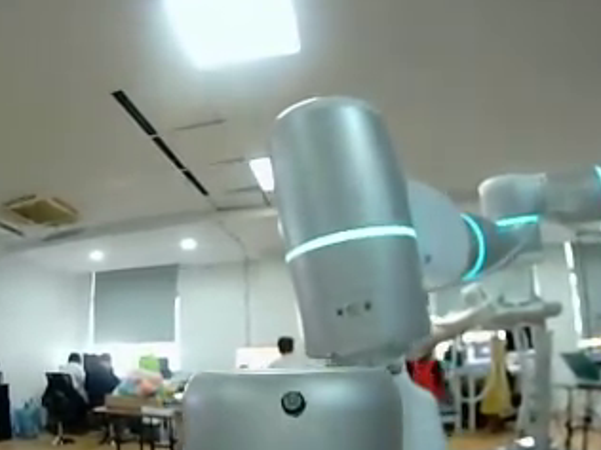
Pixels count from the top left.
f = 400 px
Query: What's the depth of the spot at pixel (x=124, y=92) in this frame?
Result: 7.6 feet
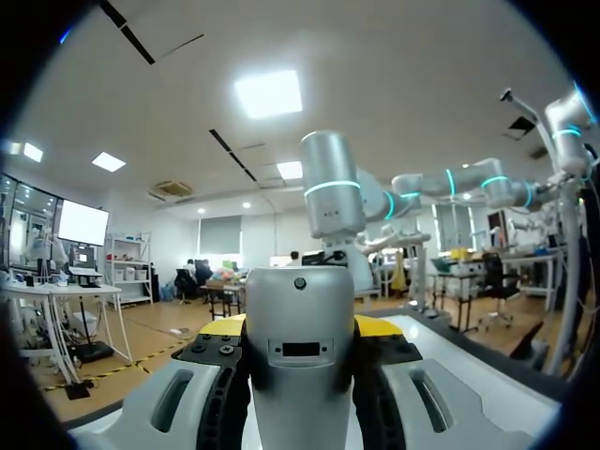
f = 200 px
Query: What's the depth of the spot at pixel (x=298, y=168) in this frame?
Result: 11.1 feet
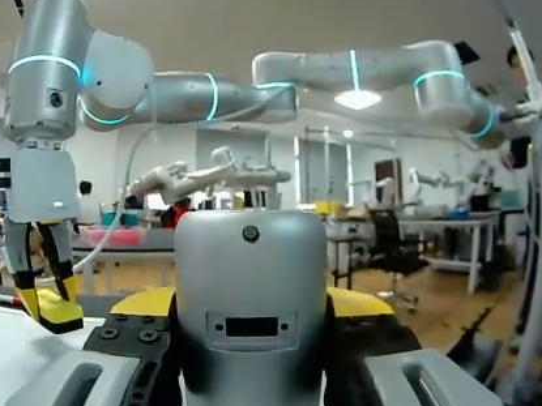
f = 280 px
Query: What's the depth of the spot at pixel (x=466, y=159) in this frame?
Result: 11.1 feet
